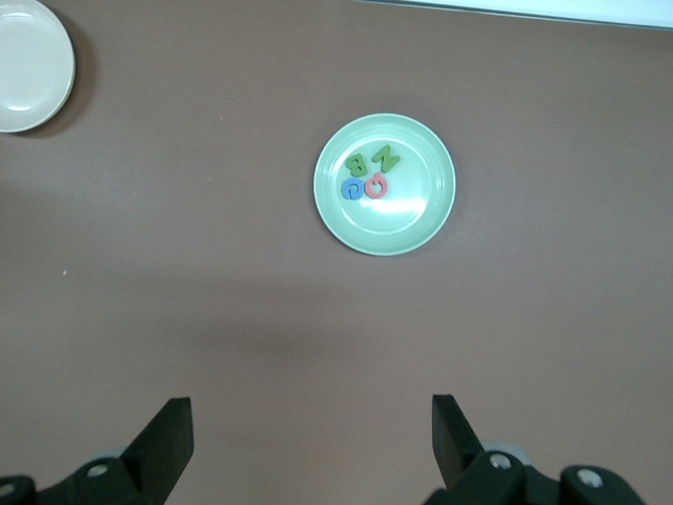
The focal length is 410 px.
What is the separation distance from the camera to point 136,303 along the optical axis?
24.04 inches

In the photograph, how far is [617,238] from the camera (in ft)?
1.892

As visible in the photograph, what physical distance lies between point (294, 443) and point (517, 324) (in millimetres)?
371

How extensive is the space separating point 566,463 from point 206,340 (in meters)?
0.556

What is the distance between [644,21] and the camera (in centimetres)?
56.5

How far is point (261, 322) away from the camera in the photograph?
60.2cm

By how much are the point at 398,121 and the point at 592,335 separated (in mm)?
414

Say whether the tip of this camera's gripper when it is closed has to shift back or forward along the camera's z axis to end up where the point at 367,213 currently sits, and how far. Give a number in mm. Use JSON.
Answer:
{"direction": "forward", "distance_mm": 422}

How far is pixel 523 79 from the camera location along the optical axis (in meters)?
0.579

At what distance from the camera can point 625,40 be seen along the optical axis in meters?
0.572

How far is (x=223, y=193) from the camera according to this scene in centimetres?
60.2

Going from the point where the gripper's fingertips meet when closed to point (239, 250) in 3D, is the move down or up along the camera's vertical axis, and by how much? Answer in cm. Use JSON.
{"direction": "up", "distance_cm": 6.5}

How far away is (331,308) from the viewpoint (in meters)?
0.597

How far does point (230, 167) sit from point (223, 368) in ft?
0.981

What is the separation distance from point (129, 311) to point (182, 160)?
242 millimetres

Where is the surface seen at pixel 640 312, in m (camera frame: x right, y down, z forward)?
(0.432, 0.084, 0.577)

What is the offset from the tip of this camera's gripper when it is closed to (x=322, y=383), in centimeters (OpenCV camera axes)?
(-1.4, 13.1, 43.6)

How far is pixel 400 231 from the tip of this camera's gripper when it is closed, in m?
0.439

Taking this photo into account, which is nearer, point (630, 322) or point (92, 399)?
point (630, 322)

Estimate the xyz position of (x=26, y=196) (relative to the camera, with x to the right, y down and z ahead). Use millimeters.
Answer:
(-477, -89, 615)

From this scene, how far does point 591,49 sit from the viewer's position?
1.883ft

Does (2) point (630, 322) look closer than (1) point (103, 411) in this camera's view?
Yes

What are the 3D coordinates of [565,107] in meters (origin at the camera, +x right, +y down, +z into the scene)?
(0.323, -0.209, 0.577)

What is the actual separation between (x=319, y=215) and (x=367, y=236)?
0.078 m
